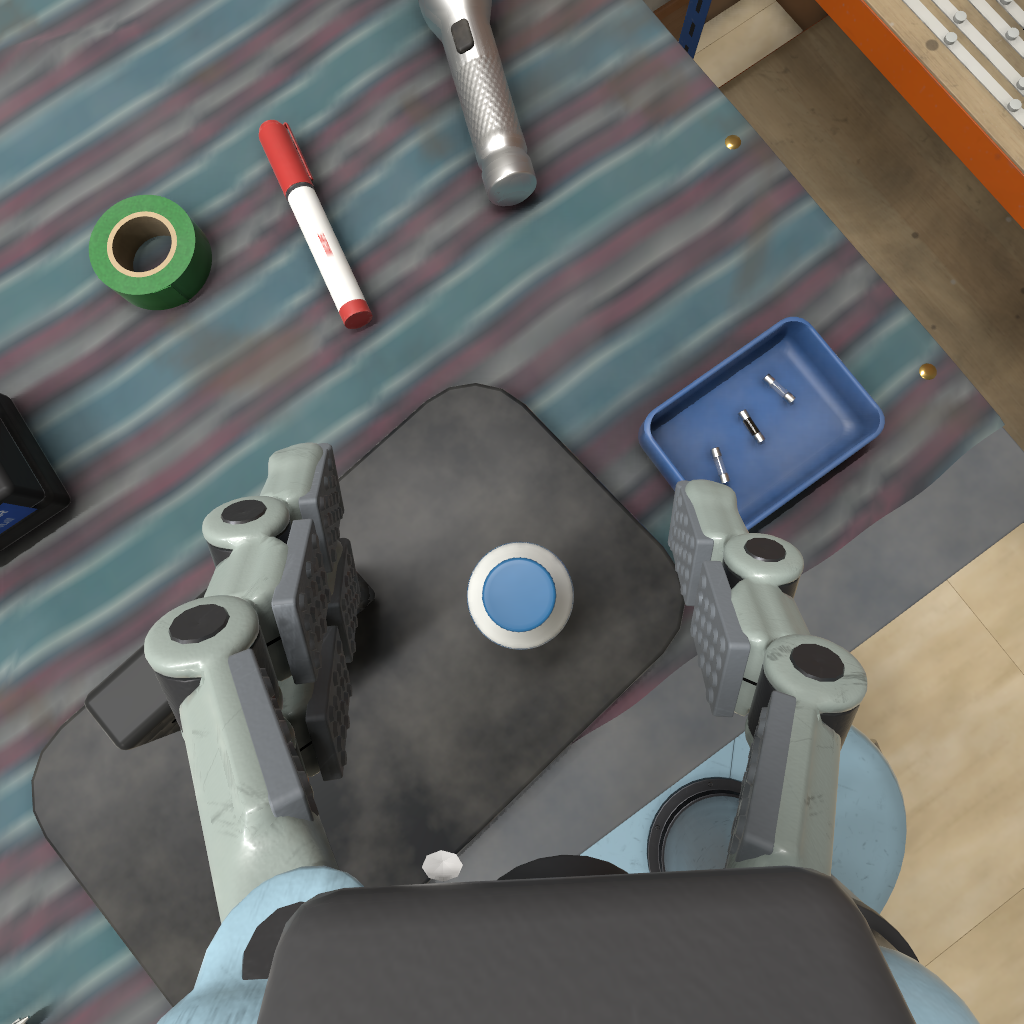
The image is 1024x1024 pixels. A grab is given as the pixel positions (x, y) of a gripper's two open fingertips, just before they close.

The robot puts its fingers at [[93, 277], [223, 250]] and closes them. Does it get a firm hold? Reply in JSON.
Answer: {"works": true}

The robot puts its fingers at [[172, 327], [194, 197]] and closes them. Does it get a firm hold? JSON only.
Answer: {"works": true}

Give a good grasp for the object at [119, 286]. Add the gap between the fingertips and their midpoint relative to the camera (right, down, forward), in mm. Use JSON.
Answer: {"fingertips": [[107, 308], [208, 211]], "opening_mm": 83, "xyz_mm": [-212, -151, 367]}

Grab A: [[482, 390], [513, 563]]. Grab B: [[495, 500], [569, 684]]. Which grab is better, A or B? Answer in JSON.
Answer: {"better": "B", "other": "finger_hits_object"}

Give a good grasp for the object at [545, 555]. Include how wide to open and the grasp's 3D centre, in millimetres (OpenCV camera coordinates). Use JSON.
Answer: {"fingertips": [[479, 658], [561, 533]], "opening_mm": 65, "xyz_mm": [4, 36, 269]}

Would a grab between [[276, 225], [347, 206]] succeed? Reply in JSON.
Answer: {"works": true}

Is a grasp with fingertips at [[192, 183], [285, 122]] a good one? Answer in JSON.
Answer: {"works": false, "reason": "slips"}

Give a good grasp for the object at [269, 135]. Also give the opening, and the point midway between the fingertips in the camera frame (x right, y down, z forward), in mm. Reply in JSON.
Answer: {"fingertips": [[287, 242], [347, 216]], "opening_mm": 39, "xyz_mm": [-117, -170, 368]}

